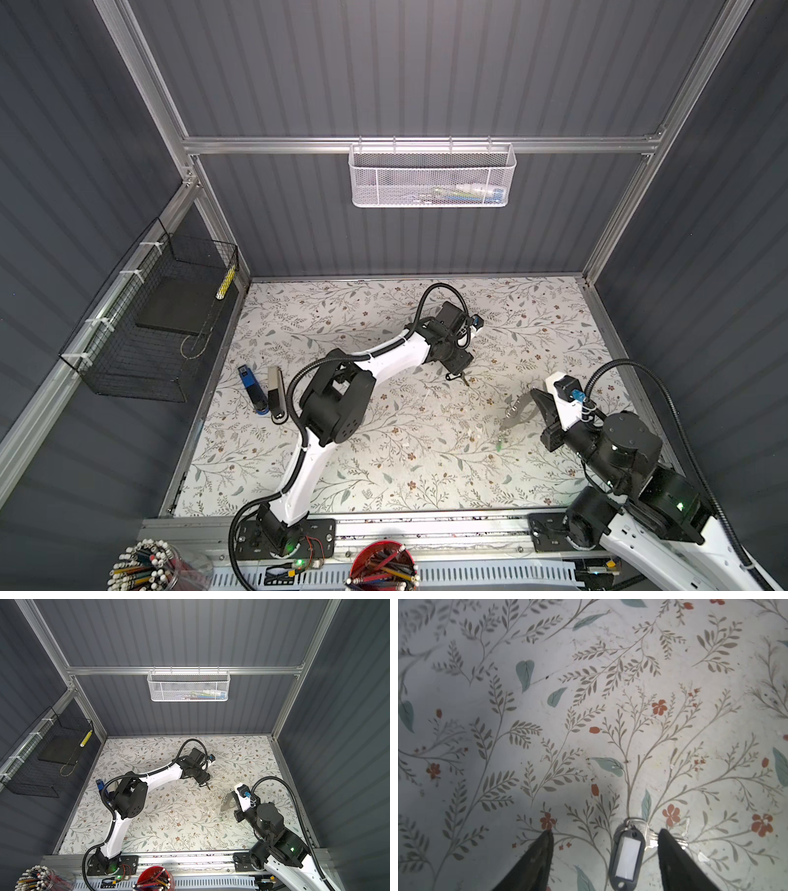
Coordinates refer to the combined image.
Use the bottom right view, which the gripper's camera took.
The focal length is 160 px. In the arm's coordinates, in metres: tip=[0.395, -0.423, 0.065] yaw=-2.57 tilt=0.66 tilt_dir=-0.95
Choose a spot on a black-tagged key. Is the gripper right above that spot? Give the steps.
Black-tagged key: pixel (626, 856)
Where the gripper would land: (605, 819)
Gap right in the image ≈ 0.017 m
Gap up in the image ≈ -0.025 m
Image right, in the arm's axes = (cos(yaw), sin(yaw)) = (cos(-2.57), sin(-2.57)) = (-0.841, -0.541)
Image up, in the arm's axes = (-sin(yaw), cos(yaw)) = (0.541, -0.841)
Move = gap right * image right + gap up * image up = 0.017 * (-0.841, -0.541) + (-0.025) * (0.541, -0.841) = (-0.028, 0.012) m
New position = tip + move = (0.395, -0.423) + (-0.028, 0.012) = (0.367, -0.411) m
Length of the move = sqrt((-0.028)^2 + 0.012^2) = 0.030 m
Lined up (within 0.02 m)? 0.030 >= 0.02, so no
